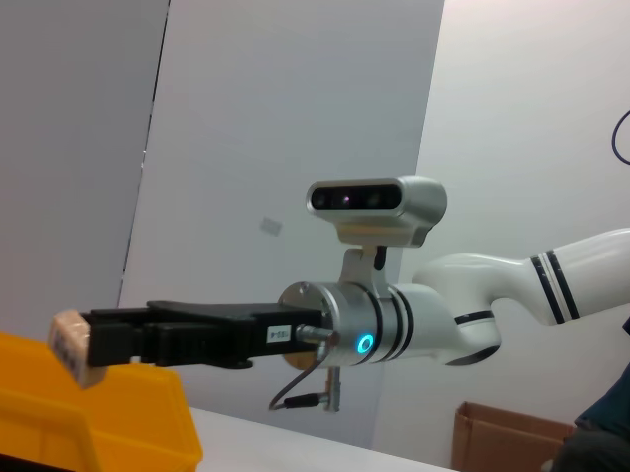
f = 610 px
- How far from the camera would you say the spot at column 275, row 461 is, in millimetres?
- 669 millimetres
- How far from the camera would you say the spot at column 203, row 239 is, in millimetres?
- 893 millimetres
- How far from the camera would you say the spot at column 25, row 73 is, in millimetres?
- 633 millimetres
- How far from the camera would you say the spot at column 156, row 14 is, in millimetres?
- 888 millimetres
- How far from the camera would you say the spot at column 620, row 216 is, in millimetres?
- 2530 millimetres
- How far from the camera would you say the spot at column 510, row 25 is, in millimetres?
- 2564 millimetres
